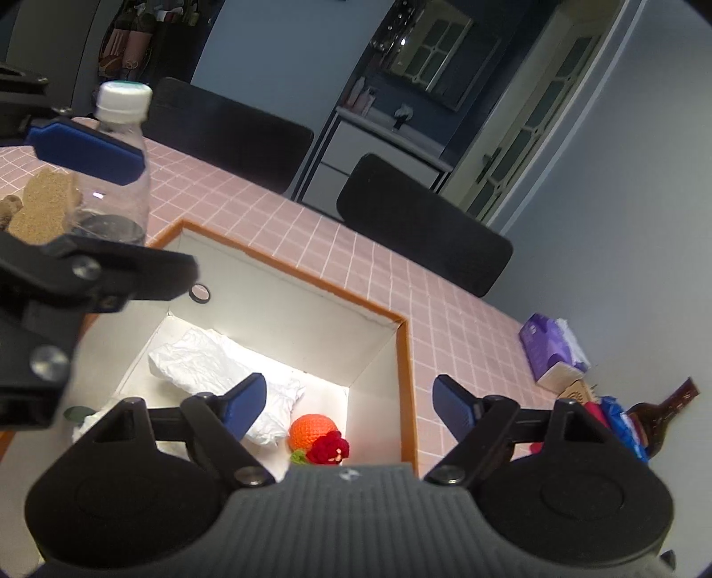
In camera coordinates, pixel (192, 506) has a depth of 1.6 inches.
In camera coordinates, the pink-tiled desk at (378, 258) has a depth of 24.1 inches.
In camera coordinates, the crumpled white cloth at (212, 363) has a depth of 9.6 inches.
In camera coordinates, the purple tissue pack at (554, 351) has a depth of 21.3 inches.
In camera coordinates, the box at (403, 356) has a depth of 10.2 inches.
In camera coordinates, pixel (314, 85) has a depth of 62.0 inches.
